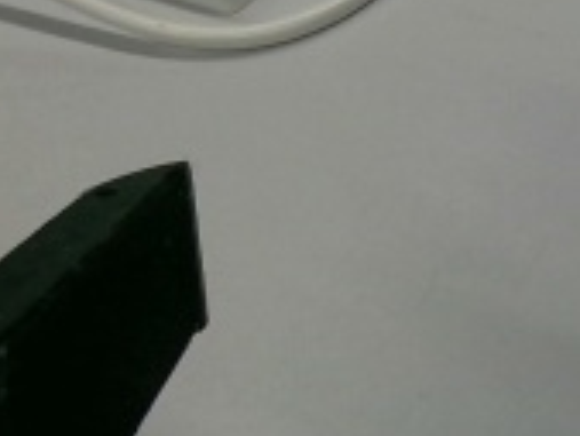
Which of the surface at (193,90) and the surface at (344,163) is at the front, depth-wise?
the surface at (344,163)
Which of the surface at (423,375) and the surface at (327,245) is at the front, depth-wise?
the surface at (423,375)
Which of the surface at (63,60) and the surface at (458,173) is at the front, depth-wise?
the surface at (458,173)
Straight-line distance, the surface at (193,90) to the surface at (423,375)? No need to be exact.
5 inches
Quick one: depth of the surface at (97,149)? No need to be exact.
9 inches
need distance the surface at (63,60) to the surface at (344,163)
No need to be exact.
5 inches
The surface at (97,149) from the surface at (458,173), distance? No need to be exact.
4 inches
